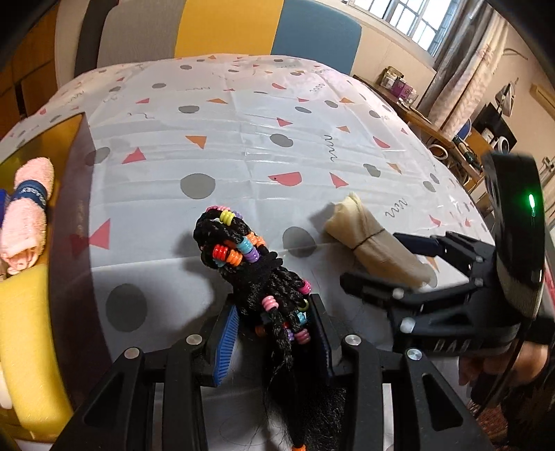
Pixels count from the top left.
the surface at (174, 159) camera depth: 185 millimetres.
the surface at (139, 135) camera depth: 194 millimetres.
depth at the surface at (422, 128): 708 millimetres.
the surface at (103, 241) z distance from camera: 123 millimetres.
